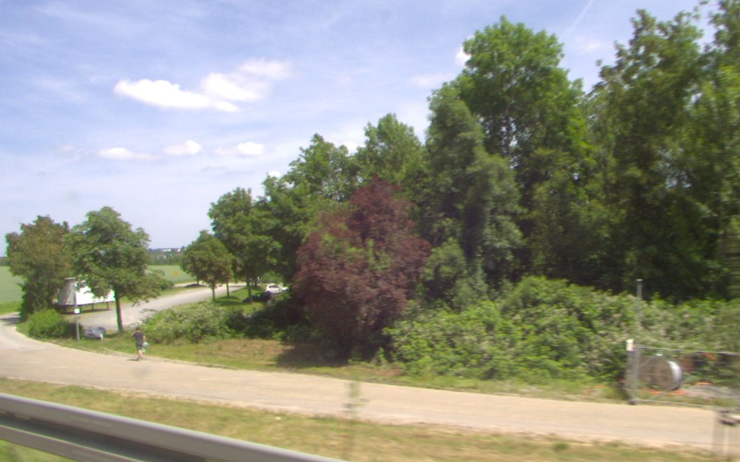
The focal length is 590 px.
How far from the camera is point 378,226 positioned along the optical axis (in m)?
30.8

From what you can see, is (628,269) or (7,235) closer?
(628,269)

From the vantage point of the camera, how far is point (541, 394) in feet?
70.5

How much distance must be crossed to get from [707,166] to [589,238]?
8.58 meters

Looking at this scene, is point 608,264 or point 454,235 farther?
point 608,264

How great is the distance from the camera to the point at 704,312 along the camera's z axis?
25.9m

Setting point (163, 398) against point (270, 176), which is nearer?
point (163, 398)

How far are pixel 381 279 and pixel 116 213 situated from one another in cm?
2186

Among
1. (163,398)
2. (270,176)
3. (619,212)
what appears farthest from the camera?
(270,176)

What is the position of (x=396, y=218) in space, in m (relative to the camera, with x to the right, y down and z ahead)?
(1.42, -0.62, 30.97)

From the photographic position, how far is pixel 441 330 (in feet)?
92.8

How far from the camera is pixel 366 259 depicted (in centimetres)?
2919

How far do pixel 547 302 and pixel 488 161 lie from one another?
7.53 m

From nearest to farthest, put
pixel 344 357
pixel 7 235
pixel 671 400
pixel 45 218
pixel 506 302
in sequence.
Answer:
1. pixel 671 400
2. pixel 506 302
3. pixel 344 357
4. pixel 7 235
5. pixel 45 218

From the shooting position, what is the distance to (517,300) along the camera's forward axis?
28.0 metres

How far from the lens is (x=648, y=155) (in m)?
31.1

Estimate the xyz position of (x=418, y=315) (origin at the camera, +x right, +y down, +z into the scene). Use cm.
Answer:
(251, 416, 3012)

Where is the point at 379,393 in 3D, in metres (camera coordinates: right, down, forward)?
(0.37, 6.07, 22.76)

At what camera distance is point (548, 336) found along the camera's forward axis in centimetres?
2546

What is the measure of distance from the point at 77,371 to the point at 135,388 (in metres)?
6.51

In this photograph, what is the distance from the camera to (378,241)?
30793 millimetres

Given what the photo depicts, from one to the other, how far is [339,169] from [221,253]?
51.0 feet

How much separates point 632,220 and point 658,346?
385 inches
